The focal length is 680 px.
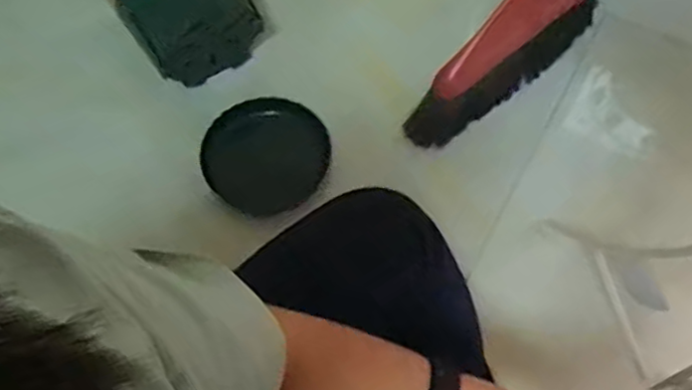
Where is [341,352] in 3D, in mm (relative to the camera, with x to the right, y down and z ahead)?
(-3, 109, 470)

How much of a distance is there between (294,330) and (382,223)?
212mm

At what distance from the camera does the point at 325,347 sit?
1.535 feet

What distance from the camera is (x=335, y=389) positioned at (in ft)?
1.540

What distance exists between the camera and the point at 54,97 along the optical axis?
1.127 meters

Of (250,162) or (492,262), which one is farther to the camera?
(250,162)

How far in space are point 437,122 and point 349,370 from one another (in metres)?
0.477

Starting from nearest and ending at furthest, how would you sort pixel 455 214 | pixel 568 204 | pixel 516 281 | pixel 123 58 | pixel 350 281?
pixel 350 281 < pixel 516 281 < pixel 455 214 < pixel 568 204 < pixel 123 58

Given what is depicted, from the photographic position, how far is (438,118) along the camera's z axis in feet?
2.890

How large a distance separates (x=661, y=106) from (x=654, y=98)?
0.055ft

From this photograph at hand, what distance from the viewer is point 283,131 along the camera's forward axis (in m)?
0.891

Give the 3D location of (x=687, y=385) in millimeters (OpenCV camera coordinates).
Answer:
(283, 158, 562)

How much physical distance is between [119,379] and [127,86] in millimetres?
964

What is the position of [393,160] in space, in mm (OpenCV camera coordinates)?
(61, -45, 881)

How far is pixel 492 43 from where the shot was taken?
81.5 cm

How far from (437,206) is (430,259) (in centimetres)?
25.2

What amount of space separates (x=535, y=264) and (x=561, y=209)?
0.646 ft

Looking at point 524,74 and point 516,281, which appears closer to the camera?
point 516,281

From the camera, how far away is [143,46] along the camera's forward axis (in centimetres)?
106.4

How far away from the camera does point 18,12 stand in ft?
3.220

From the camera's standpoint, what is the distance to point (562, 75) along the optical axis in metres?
0.929

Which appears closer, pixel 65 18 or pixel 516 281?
pixel 516 281

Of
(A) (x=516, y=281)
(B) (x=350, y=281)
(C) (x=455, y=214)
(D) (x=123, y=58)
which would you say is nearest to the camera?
(B) (x=350, y=281)
